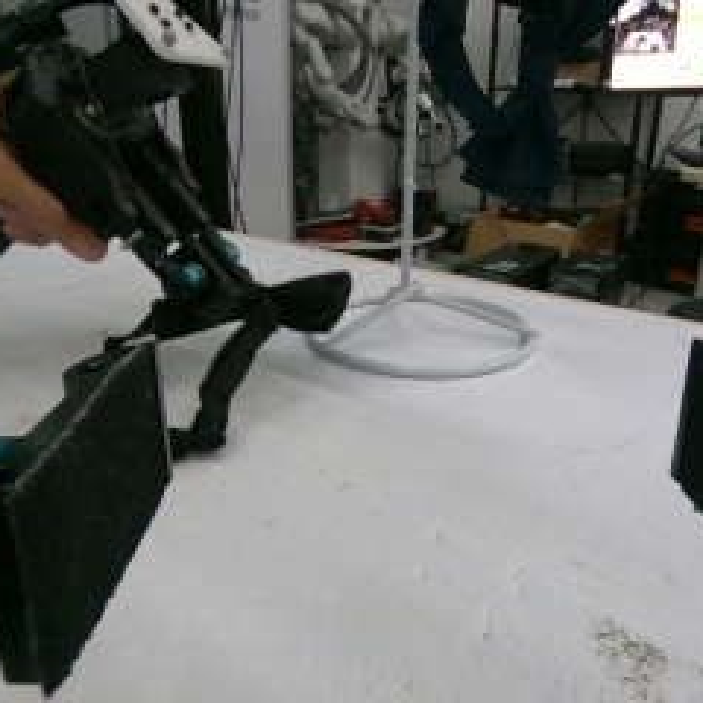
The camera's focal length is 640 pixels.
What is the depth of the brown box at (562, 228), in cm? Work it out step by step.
Physical size ≈ 63.5 cm
Edges: (465, 238), (620, 223)
Apparent size = √((620 − 465)² + (238 − 223)²) = 156 px
Depth = focal length × physical size ÷ apparent size = 640 × 63.5 ÷ 156 = 260.5 cm
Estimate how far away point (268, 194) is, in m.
2.646
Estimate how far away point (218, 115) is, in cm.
147.1
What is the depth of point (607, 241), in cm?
263.8
